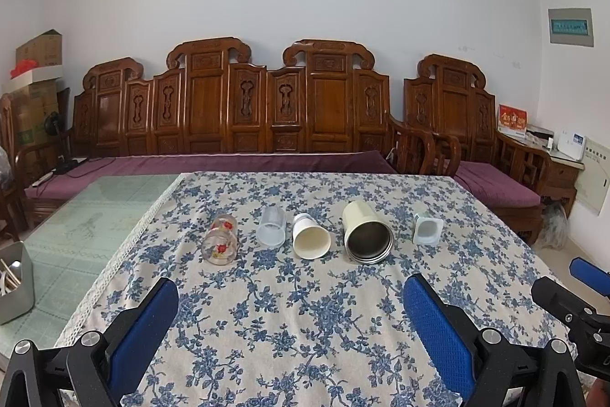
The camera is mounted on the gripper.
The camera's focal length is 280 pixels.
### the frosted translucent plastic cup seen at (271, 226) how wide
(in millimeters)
55 mm

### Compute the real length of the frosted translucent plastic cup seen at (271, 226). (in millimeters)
88 mm

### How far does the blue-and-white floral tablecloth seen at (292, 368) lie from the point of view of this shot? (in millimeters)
318 mm

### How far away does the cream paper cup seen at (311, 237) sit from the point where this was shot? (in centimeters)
52.5 cm

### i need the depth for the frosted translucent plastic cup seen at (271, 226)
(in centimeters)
55.3 cm

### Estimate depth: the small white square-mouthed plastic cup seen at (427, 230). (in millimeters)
562 mm

